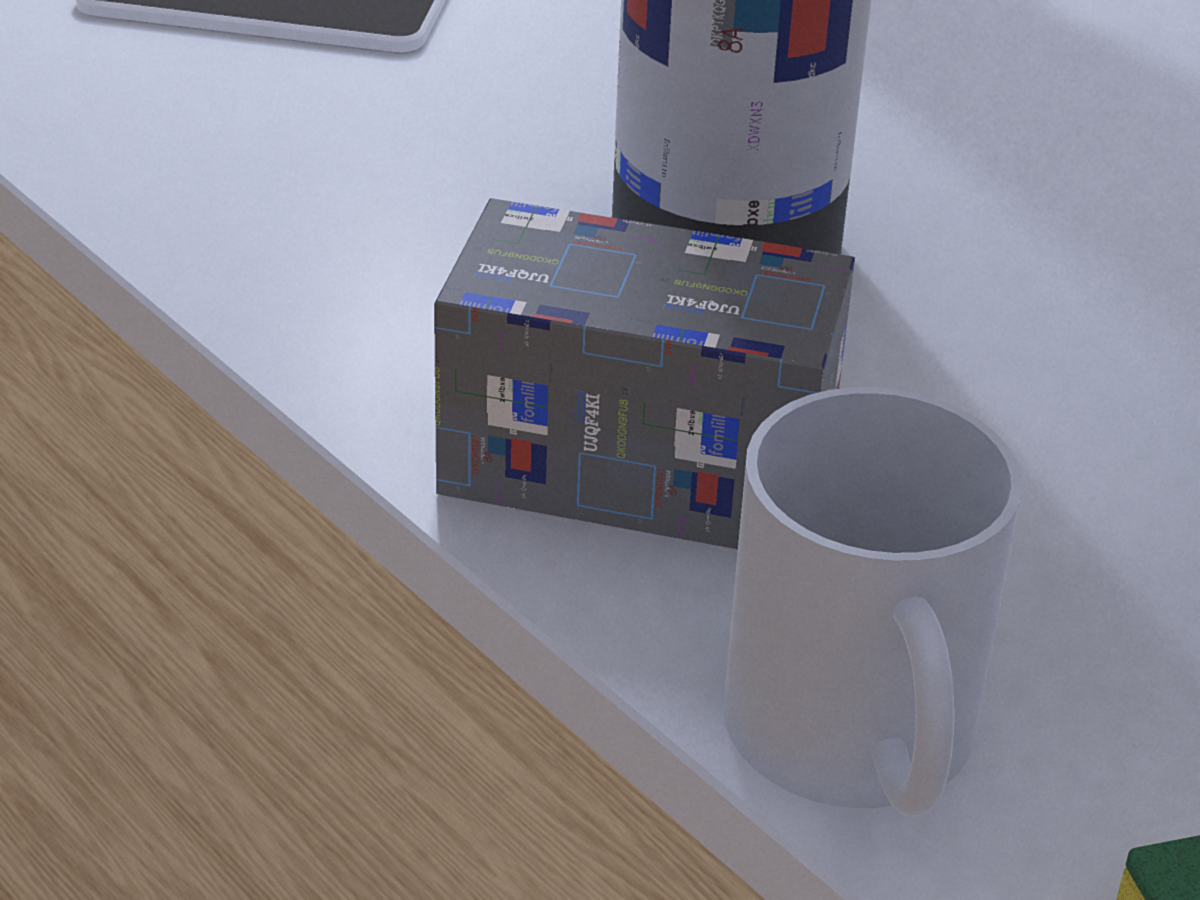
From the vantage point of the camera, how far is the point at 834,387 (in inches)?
30.11

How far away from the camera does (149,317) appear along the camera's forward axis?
858 mm

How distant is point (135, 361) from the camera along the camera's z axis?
1989 millimetres

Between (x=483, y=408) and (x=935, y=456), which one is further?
(x=483, y=408)

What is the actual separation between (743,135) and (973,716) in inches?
9.44

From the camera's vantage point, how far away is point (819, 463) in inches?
26.85

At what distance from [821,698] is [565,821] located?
96.9 cm

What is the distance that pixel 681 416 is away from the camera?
73.0 cm

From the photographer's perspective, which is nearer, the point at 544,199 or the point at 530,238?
the point at 530,238

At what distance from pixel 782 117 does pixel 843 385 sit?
0.097m

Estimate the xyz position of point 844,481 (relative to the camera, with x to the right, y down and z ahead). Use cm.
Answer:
(7.2, 0.9, 68.9)

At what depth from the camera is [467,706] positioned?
1678mm

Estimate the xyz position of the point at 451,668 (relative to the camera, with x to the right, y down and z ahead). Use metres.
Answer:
(-0.108, 0.159, 1.708)

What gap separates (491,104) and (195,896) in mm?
740

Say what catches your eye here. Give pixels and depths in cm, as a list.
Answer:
- box (624, 365): 72.3 cm

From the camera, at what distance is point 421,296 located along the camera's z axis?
864 millimetres

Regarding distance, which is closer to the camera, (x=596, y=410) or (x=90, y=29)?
(x=596, y=410)

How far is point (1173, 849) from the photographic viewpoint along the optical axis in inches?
24.80
